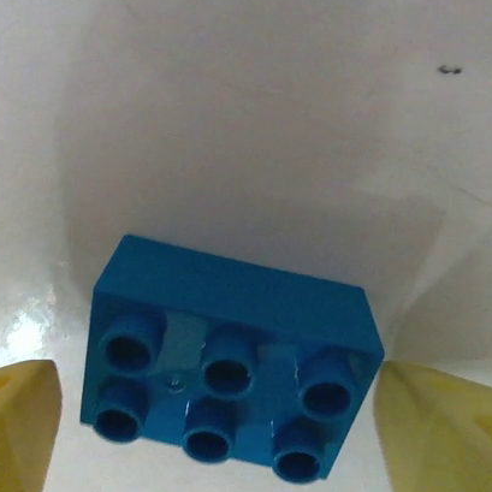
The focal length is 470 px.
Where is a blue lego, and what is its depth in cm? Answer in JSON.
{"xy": [221, 357], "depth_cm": 7.5}
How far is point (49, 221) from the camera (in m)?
0.090
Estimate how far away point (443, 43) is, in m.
0.070
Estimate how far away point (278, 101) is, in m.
0.077
